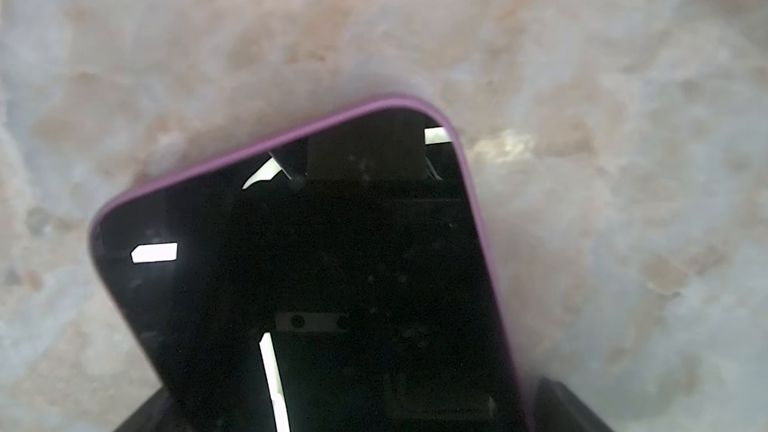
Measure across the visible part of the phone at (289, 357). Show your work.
Physical size ≈ 7.3 cm
Edges: (165, 388), (497, 307)
Size in pixels = √((497 - 165)² + (388 - 307)²) = 342 px
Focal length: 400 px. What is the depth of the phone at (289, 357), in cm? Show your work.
Distance from the camera = focal length × physical size / size in pixels = 400 × 7.3 / 342 = 8.5 cm
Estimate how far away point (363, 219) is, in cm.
7.8
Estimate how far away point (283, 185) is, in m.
0.08
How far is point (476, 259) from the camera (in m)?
0.08
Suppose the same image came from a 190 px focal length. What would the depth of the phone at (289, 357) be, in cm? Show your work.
Distance from the camera = focal length × physical size / size in pixels = 190 × 7.3 / 342 = 4.1 cm
